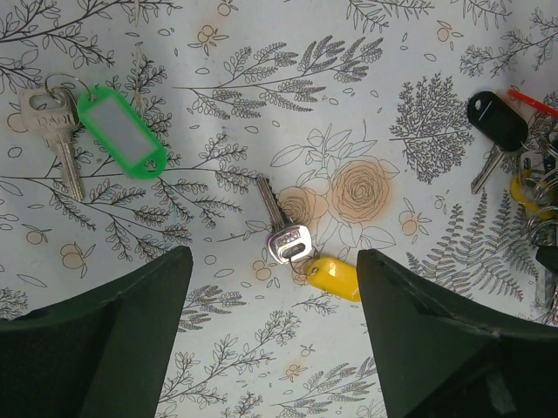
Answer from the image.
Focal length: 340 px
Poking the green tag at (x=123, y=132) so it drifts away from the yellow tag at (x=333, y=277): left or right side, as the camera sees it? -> right
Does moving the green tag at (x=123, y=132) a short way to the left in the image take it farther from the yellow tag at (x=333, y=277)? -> yes
